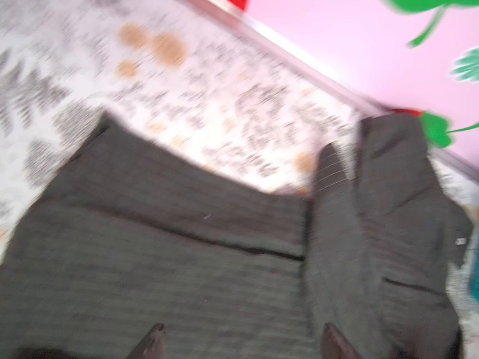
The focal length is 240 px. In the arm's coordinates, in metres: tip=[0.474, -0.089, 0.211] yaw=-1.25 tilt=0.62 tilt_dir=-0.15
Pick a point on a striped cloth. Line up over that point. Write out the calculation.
Striped cloth: at (145, 242)
Where the gripper would land: (189, 260)
Gap right in the image: about -0.049 m
Gap up in the image: about 0.021 m
Image right, in the arm's axes = (cos(yaw), sin(yaw)) = (cos(-1.25), sin(-1.25)) = (0.315, -0.949)
Image up, in the arm's axes = (-sin(yaw), cos(yaw)) = (0.949, 0.315)
Move = gap right * image right + gap up * image up = -0.049 * (0.315, -0.949) + 0.021 * (0.949, 0.315) = (0.004, 0.053) m
Goal = tip + move = (0.474, -0.089) + (0.004, 0.053) = (0.478, -0.036) m
Length of the move = sqrt(0.004^2 + 0.053^2) = 0.053 m
Lined up before moving (within 0.02 m)? 0.053 >= 0.02, so no
